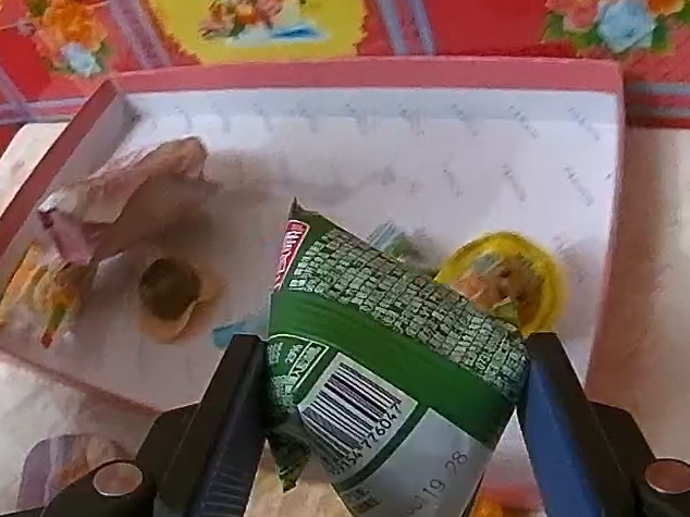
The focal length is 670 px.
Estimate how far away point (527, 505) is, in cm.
17.2
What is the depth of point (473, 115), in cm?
29.8
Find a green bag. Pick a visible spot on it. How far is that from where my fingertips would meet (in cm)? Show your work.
Where the fingertips would meet: pixel (405, 360), depth ~ 12.9 cm
Green bag: pixel (387, 373), depth ~ 10.5 cm
Forward = object depth - fingertip depth = 10.5 - 12.9 = -2.4 cm
Right of the fingertips ~ -0.3 cm
Down from the fingertips ~ -0.5 cm
Straight-line distance = sqrt(forward**2 + right**2 + down**2) = sqrt((-2.4)**2 + (-0.3)**2 + (-0.5)**2) = 2.5 cm
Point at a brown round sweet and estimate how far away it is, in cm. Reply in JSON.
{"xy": [170, 292], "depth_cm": 26.0}
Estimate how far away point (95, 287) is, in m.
0.29
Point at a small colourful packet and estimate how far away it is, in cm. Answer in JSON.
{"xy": [39, 292], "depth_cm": 26.5}
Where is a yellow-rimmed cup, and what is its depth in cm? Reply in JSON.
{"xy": [507, 281], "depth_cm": 19.5}
